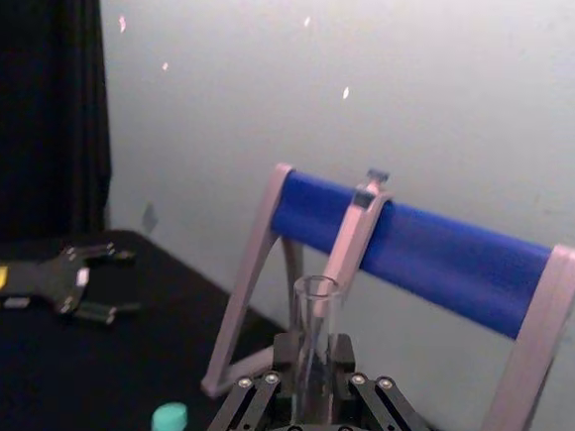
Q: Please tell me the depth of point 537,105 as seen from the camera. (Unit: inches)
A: Around 13.7 inches
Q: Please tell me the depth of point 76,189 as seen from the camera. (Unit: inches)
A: Around 37.5 inches
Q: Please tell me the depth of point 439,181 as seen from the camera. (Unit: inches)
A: Around 16.6 inches
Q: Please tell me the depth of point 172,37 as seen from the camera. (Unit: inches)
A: Around 28.7 inches
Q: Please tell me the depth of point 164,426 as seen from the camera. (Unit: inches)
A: Around 10.3 inches
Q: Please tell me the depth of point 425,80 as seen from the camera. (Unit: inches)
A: Around 16.4 inches
